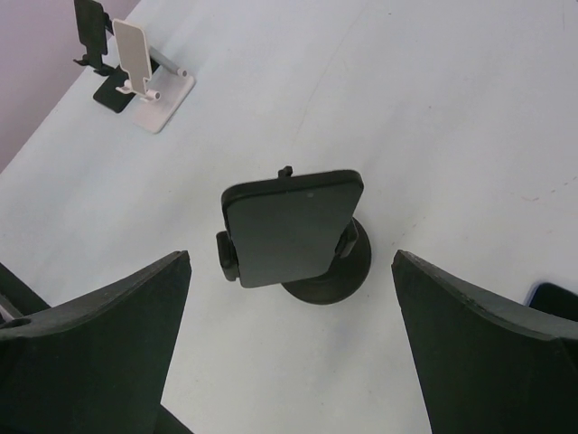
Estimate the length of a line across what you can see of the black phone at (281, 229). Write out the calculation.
Physical size ≈ 6.9 cm
Edge pixels: (231, 238), (352, 218)
Size in pixels = √((352 - 231)² + (238 - 218)²) = 123 px
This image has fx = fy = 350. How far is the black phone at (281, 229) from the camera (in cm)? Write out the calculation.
Distance from the camera = focal length × physical size / size in pixels = 350 × 6.9 / 123 = 19.6 cm
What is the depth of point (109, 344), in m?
0.087
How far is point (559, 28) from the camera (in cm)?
42.2
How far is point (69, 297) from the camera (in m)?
0.474
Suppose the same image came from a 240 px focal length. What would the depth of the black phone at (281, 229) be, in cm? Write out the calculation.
Distance from the camera = focal length × physical size / size in pixels = 240 × 6.9 / 123 = 13.5 cm
